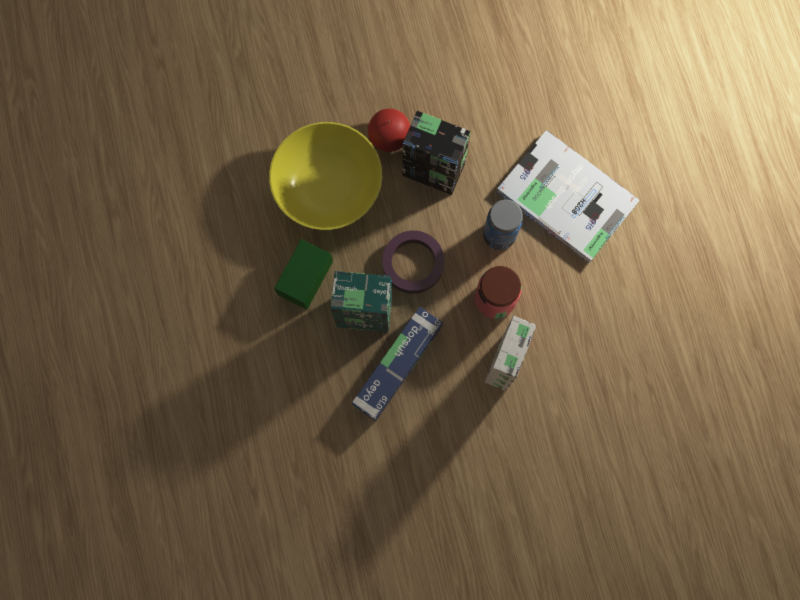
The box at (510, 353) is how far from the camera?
1.63 meters
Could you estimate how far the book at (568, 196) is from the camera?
1.83 meters
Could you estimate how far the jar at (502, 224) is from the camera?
1.72 meters
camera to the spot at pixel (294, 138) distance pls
1.83 meters
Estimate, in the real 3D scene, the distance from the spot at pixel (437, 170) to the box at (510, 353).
0.35 meters
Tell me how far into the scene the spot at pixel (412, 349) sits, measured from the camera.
1.76 meters
